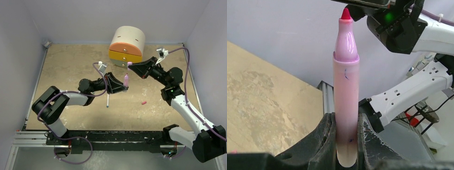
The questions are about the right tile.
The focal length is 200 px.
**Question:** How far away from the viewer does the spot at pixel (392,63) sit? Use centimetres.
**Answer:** Around 73.9 cm.

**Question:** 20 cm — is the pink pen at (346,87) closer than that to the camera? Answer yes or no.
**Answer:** yes

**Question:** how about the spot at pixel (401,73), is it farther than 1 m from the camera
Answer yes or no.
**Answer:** no

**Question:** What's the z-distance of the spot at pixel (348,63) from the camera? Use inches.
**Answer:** About 4.1 in from the camera.

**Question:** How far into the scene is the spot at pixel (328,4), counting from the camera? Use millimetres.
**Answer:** 601 mm.

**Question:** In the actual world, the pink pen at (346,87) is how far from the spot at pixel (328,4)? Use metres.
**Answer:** roughly 0.547 m

